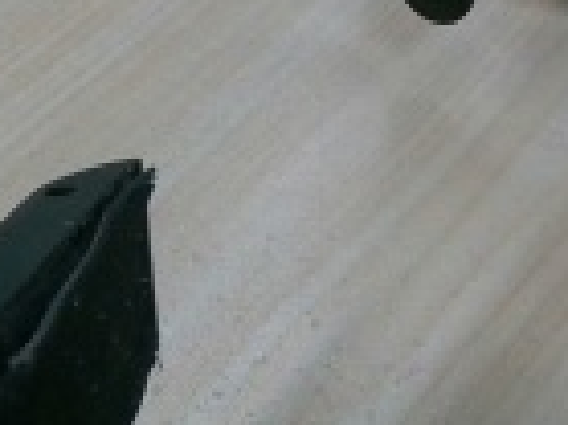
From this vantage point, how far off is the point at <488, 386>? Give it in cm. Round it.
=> Roughly 14 cm.
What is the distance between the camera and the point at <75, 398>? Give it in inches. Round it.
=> Estimated at 3 in.
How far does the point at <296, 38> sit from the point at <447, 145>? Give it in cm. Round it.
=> It's about 4 cm.
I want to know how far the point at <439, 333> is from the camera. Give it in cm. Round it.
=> The camera is 14 cm from the point at <439, 333>.
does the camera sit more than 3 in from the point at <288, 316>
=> Yes.
